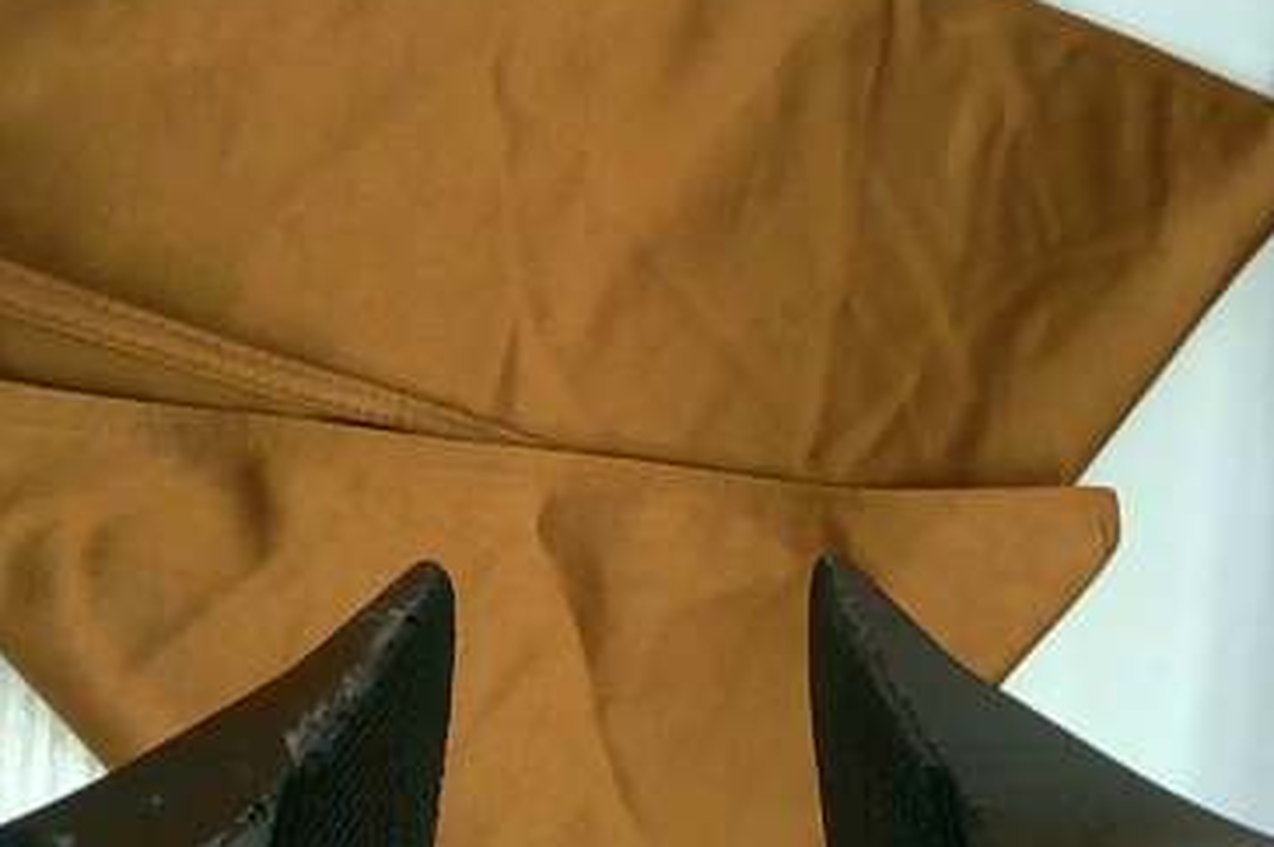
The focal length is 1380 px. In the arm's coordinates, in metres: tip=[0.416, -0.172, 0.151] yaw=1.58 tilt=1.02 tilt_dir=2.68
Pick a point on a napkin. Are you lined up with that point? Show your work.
Napkin: pixel (474, 159)
Going straight down, the gripper lands at: (207, 501)
Gap right in the image ≈ 0.059 m
Gap up in the image ≈ 0.069 m
Image right, in the arm's axes = (cos(yaw), sin(yaw)) = (cos(1.58), sin(1.58)) = (-0.009, 1.000)
Image up, in the arm's axes = (-sin(yaw), cos(yaw)) = (-1.000, -0.009)
Move = gap right × image right + gap up × image up = 0.059 × (-0.009, 1.000) + 0.069 × (-1.000, -0.009) = (-0.070, 0.058) m
Goal = tip + move = (0.416, -0.172) + (-0.070, 0.058) = (0.346, -0.114) m
Length of the move = √((-0.070)² + 0.058²) = 0.091 m
Lined up (within 0.02 m)? 0.091 ≥ 0.02, so no
